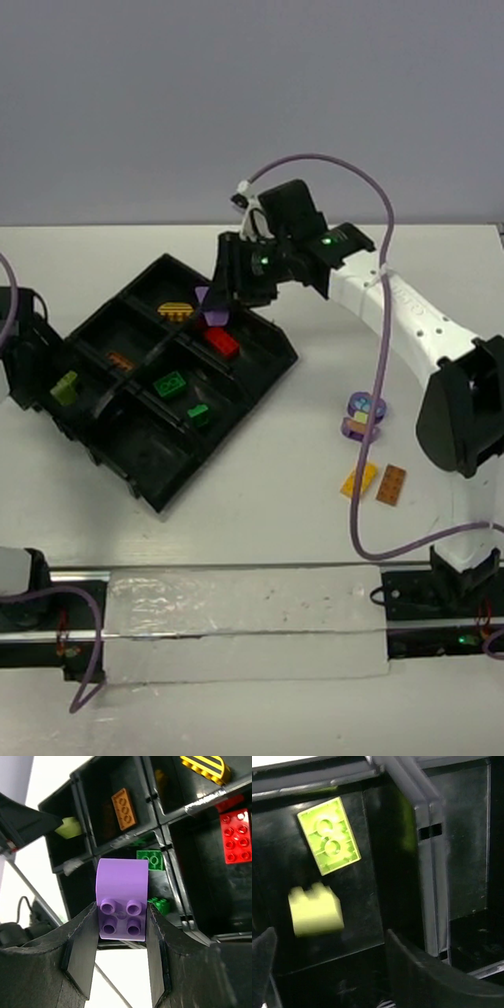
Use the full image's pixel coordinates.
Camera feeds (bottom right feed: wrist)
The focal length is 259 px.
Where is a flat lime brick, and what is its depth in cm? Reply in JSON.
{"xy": [329, 835], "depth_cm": 18.5}
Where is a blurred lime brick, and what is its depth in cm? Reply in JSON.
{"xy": [316, 912], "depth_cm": 16.7}
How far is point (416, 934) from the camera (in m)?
0.184
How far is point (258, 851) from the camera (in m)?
0.199
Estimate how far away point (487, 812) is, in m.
0.240
